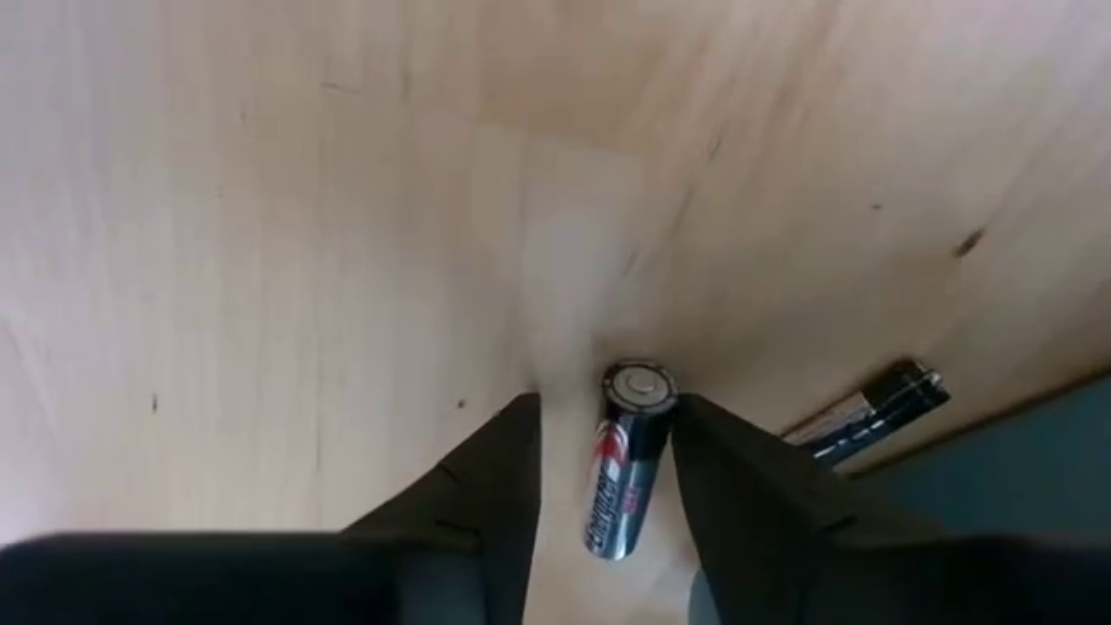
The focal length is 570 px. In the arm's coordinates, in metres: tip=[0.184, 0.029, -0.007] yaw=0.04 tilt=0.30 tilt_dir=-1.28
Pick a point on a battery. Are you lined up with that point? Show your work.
Battery: pixel (627, 460)
Where the gripper would land: (613, 412)
Offset right in the image ≈ 0.002 m
Offset up in the image ≈ -0.007 m
Image right, in the arm's axes = (cos(yaw), sin(yaw)) = (cos(0.04), sin(0.04)) = (0.999, 0.040)
Image up, in the arm's axes = (-sin(yaw), cos(yaw)) = (-0.040, 0.999)
Move = offset right * image right + offset up * image up = 0.002 * (0.999, 0.040) + (-0.007) * (-0.040, 0.999) = (0.002, -0.007) m
Goal = tip + move = (0.184, 0.029) + (0.002, -0.007) = (0.186, 0.022) m
Distance to move = sqrt(0.002^2 + (-0.007)^2) = 0.007 m
Lined up (within 0.02 m)? 0.007 < 0.02, so yes
